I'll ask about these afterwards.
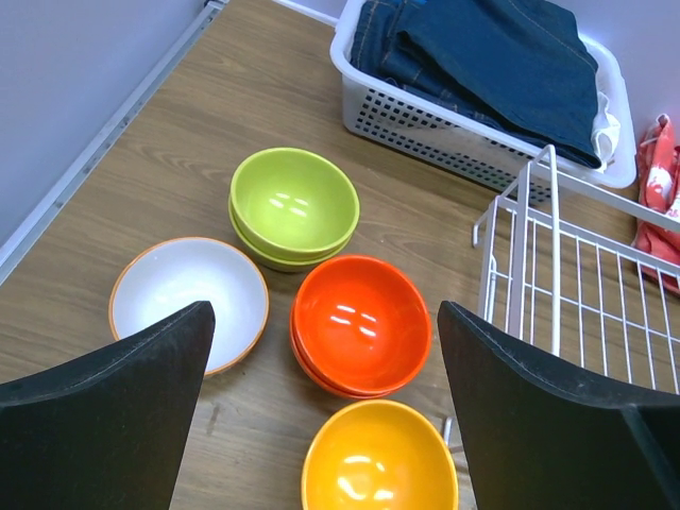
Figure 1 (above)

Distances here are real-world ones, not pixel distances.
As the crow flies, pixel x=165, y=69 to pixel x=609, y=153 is 50.4 cm.
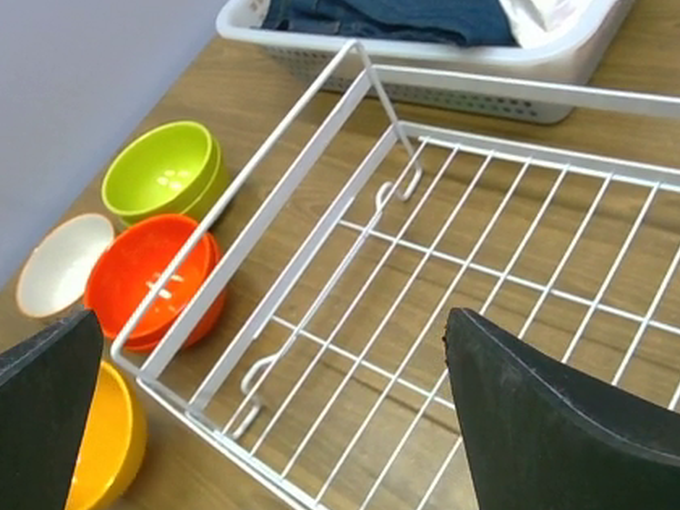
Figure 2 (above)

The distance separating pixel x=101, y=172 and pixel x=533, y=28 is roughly 51.2 cm.
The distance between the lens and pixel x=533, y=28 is 40.8 cm.
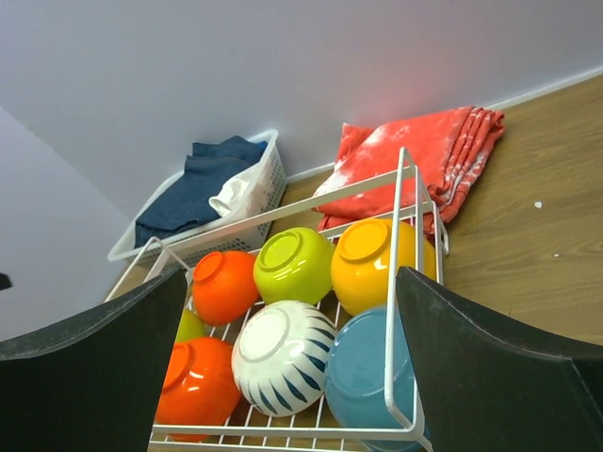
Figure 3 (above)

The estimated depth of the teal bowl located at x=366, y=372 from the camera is 26.4 cm.
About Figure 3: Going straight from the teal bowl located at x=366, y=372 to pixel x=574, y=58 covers 54.8 cm.
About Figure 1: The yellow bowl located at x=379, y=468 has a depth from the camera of 31.4 cm.
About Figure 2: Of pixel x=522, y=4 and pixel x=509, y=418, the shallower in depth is pixel x=509, y=418.
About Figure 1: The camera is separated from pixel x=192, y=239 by 33.0 cm.
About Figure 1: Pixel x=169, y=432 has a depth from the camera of 11.2 cm.
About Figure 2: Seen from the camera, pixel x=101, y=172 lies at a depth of 72.2 cm.
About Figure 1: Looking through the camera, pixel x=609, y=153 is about 43.0 cm away.
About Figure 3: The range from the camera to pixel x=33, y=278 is 79.0 cm.
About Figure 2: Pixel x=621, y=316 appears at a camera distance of 38.8 cm.
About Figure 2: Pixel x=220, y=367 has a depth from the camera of 41.8 cm.
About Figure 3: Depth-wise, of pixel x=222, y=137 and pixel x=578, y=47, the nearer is pixel x=578, y=47.
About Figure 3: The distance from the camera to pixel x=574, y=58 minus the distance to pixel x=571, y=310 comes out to 20.9 cm.
